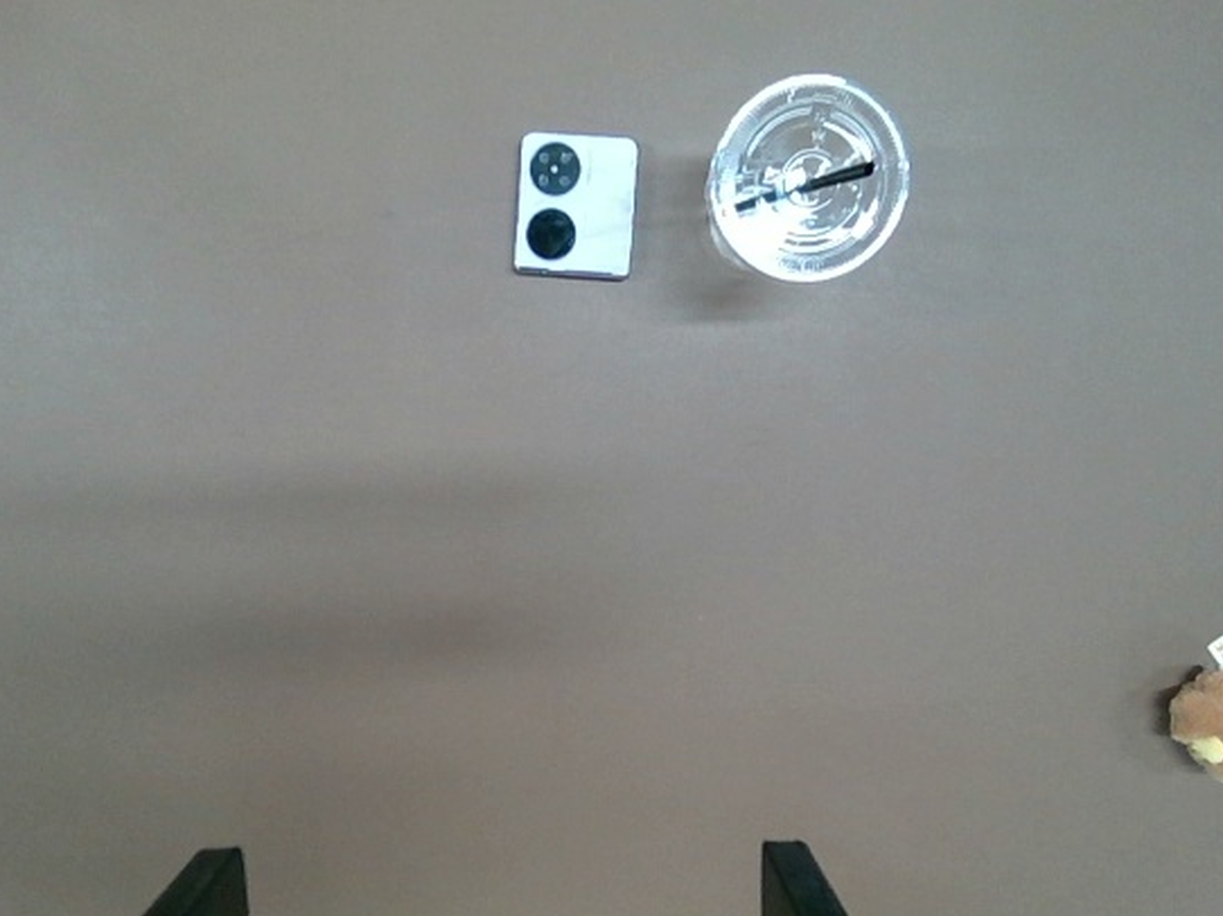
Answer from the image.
the phone at (x=574, y=177) breadth: 0.075 meters
the phone at (x=574, y=177) distance from viewpoint: 0.557 meters
